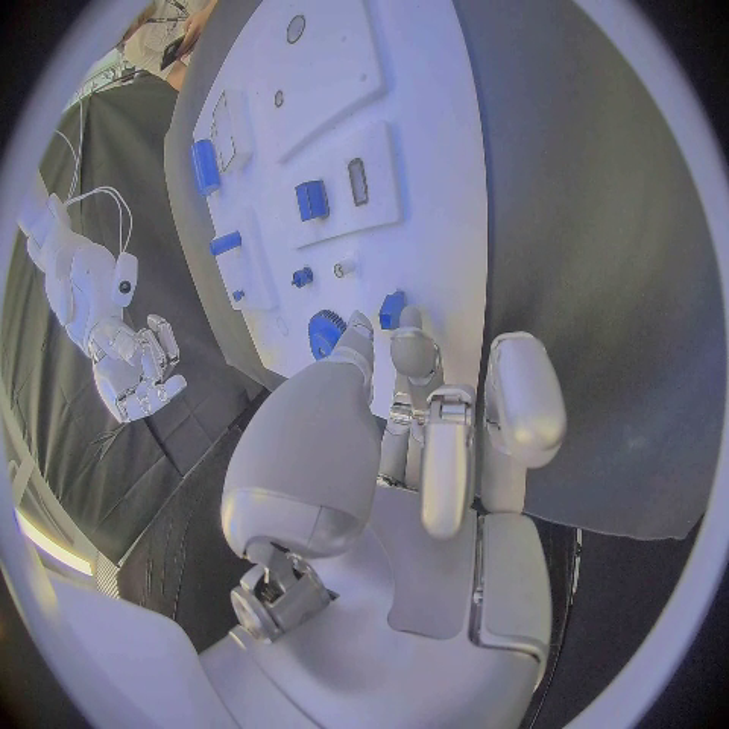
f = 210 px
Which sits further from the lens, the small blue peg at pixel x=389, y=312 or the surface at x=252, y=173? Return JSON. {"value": "surface at x=252, y=173"}
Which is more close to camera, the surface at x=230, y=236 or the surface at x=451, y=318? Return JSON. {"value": "surface at x=451, y=318"}
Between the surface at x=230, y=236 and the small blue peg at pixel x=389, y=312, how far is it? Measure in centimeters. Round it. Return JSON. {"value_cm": 21}
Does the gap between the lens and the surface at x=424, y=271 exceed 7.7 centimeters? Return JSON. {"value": true}
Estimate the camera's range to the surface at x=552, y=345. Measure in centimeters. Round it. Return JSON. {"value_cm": 10}
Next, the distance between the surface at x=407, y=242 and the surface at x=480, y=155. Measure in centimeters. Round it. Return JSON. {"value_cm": 6}
